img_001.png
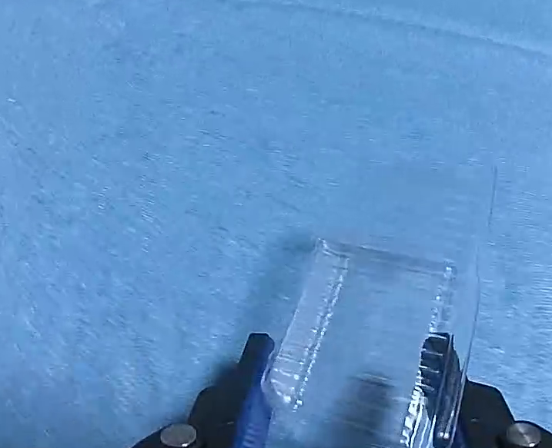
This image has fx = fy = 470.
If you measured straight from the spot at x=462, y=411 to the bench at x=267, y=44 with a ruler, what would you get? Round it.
18 centimeters
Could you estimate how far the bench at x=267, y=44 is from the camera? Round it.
21 centimeters
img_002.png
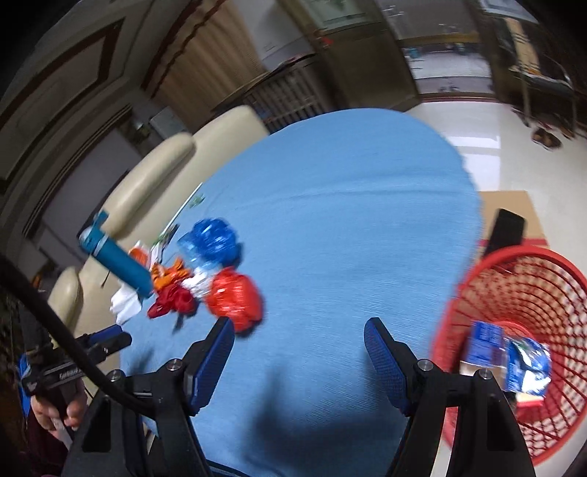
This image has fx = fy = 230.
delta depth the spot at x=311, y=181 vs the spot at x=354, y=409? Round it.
22 centimeters
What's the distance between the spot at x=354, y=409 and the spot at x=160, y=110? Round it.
520 centimeters
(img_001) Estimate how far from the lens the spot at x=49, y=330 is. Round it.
14 centimeters
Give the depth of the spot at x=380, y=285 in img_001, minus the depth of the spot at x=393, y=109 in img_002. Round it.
-146 centimeters
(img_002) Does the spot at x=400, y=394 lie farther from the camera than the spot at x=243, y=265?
no
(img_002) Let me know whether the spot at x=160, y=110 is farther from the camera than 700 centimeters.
no
